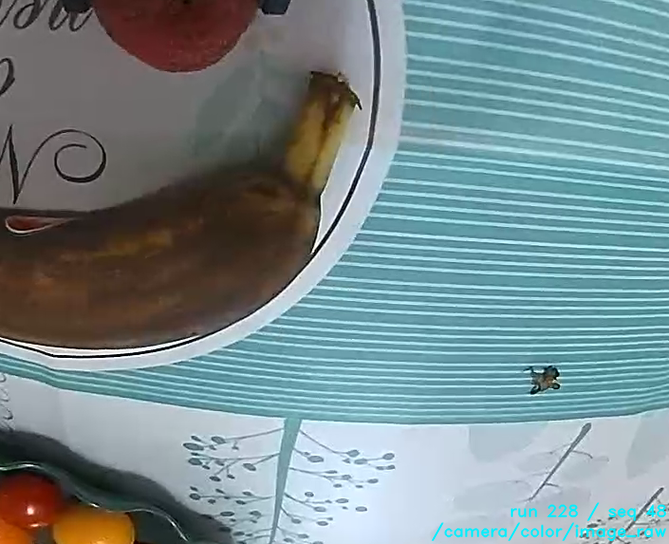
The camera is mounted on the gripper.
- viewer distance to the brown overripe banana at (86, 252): 5 inches.
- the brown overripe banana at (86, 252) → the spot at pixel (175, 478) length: 6 inches.
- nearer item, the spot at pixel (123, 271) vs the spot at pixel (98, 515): The spot at pixel (123, 271).
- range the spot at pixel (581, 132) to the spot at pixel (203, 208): 4 inches.
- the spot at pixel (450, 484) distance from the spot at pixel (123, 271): 7 inches.
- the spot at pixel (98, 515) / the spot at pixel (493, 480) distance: 7 inches.
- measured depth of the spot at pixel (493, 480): 10 inches.
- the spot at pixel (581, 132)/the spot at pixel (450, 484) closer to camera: The spot at pixel (581, 132).
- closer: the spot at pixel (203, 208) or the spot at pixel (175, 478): The spot at pixel (203, 208).
